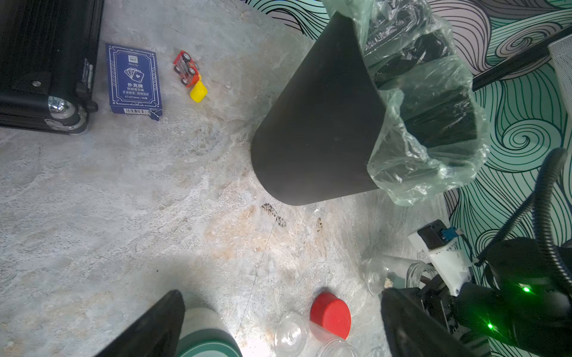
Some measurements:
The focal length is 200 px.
Quick one: lateral offset from the jaws to the toy car at (185, 68)? In cm, please.
left: 15.3
In the robot's wrist image, does the tool tip move up or down to aim at the lidded jar at (210, 334)?
down
Is the target, the blue card box at (133, 80), left or right of where the fingers are?
left
Along the gripper's pointing direction, would the lidded jar at (210, 334) lie beyond a 1.8 cm advance? Reply YES or NO.
YES
Is the lidded jar at (210, 334) to your left, gripper-wise? Reply YES or NO.
YES
